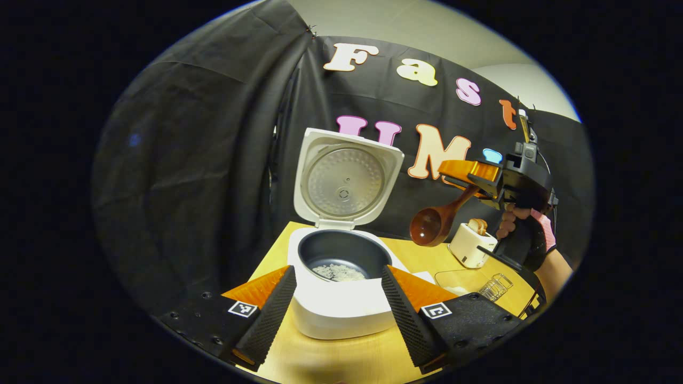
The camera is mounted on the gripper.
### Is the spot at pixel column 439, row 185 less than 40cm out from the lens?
no

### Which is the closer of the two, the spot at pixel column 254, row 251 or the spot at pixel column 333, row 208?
the spot at pixel column 333, row 208

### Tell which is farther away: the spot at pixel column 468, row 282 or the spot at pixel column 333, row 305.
the spot at pixel column 468, row 282

